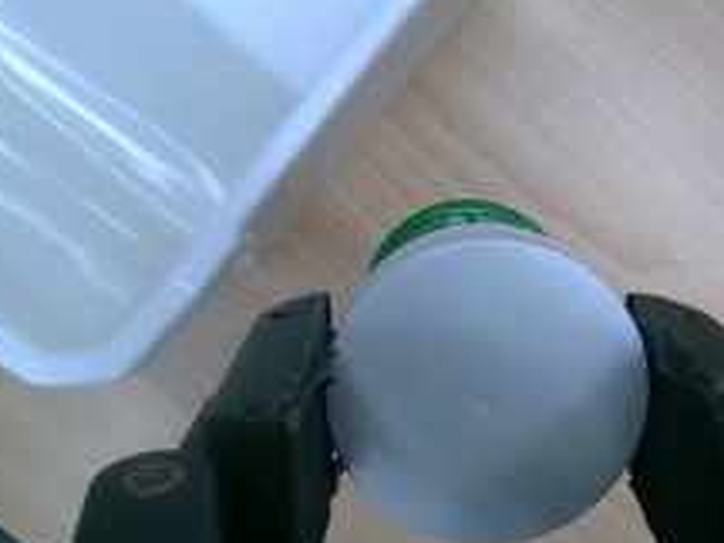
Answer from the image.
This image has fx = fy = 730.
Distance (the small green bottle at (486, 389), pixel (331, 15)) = 20.5 centimetres
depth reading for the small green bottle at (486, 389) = 8.9 centimetres
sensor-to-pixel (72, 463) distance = 29.5 centimetres
